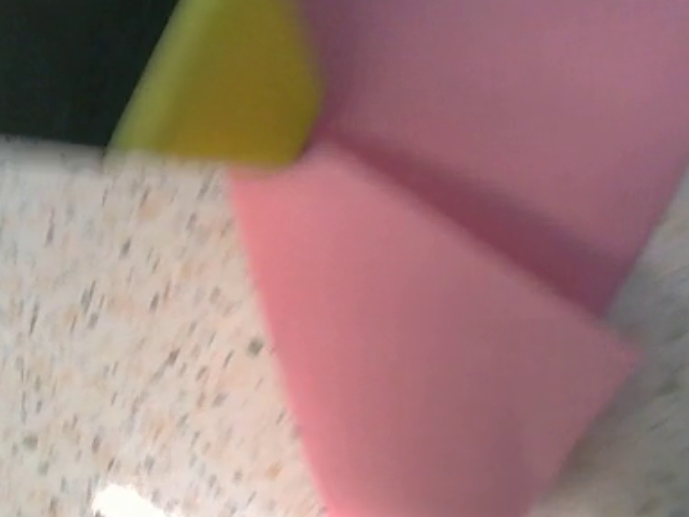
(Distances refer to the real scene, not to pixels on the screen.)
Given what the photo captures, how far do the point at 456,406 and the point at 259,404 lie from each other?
0.162 feet

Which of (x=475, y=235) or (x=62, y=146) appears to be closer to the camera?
(x=62, y=146)

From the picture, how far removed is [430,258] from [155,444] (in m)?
0.09

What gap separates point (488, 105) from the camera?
0.17 meters

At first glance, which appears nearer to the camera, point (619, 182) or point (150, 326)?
point (619, 182)

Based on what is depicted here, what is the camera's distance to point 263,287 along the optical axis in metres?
0.18

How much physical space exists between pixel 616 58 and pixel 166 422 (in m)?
0.14

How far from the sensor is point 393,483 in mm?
161

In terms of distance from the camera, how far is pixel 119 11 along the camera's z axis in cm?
8.6

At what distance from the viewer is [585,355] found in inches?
5.97

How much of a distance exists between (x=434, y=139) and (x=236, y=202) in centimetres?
5.2

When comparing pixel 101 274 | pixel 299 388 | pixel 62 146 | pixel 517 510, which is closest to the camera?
pixel 62 146

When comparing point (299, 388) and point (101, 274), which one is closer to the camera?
point (299, 388)

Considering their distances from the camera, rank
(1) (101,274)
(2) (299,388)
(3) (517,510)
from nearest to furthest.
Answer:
(3) (517,510) < (2) (299,388) < (1) (101,274)

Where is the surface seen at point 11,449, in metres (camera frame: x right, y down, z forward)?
(-0.091, 0.053, 0.196)

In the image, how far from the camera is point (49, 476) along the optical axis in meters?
0.19

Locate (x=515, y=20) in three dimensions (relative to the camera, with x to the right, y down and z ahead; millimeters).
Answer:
(41, -56, 169)

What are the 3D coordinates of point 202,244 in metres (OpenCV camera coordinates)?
(-0.036, -0.003, 0.187)

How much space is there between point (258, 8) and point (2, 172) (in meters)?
0.14

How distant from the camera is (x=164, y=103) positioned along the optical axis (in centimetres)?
9.0

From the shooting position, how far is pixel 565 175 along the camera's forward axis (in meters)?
0.16

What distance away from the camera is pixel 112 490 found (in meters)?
0.18

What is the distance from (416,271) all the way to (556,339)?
0.118ft
